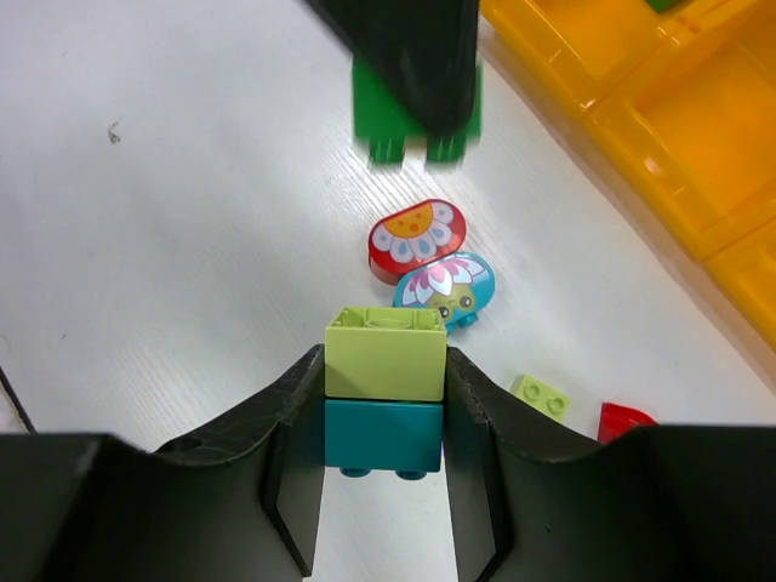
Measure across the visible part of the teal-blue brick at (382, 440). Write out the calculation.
True size ≈ 1.9 cm
Endpoints: (381, 468), (384, 401)
Apparent size = √((384 - 381)² + (468 - 401)²) = 67 px
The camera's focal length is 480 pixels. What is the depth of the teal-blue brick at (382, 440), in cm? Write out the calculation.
Distance = focal length × true size / apparent size = 480 × 1.9 / 67 = 13.6 cm
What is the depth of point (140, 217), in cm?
32.6
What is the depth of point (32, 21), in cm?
36.3
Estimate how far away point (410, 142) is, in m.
0.123
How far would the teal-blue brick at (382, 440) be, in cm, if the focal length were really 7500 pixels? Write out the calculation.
Distance = focal length × true size / apparent size = 7500 × 1.9 / 67 = 212.7 cm
